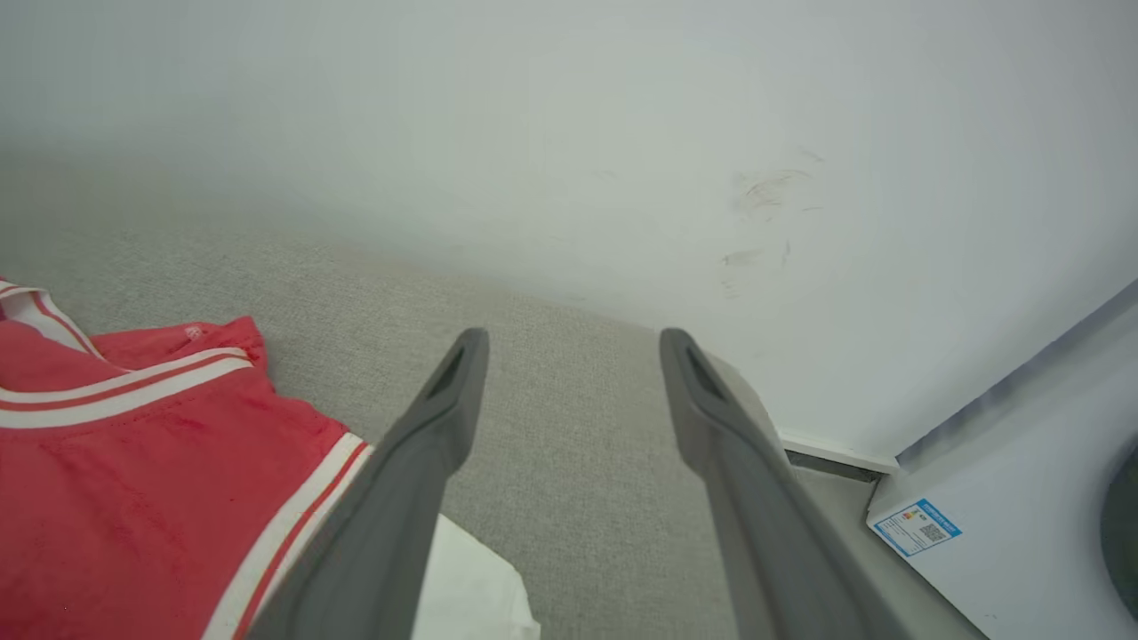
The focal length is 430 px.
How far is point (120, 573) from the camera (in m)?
0.146
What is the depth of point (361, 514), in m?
0.064
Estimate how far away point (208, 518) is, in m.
0.172
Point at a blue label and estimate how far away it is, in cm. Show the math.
Location: (921, 525)
Opposite edges: (887, 543), (943, 516)
Size in pixels = sqrt((943 - 887)^2 + (543 - 516)^2) = 62 px
Physical size: about 10.8 cm
Distance from the camera = focal length * physical size / size in pixels = 430 * 10.8 / 62 = 74.9 cm
